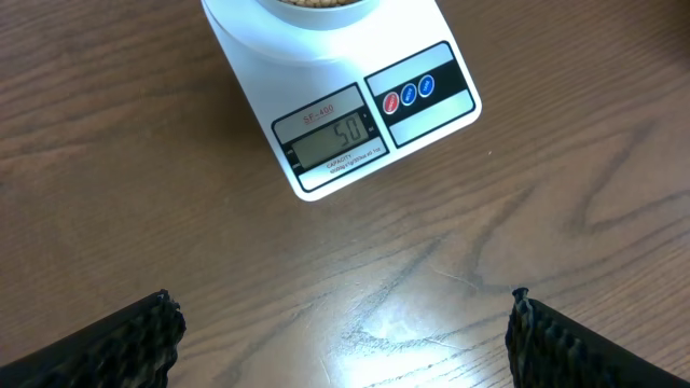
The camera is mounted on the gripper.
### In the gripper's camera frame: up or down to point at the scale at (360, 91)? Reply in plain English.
Up, toward the scale.

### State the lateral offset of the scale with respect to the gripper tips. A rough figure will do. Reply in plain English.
Maybe 1 centimeter right.

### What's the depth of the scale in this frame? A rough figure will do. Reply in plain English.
Looks like 25 centimeters.

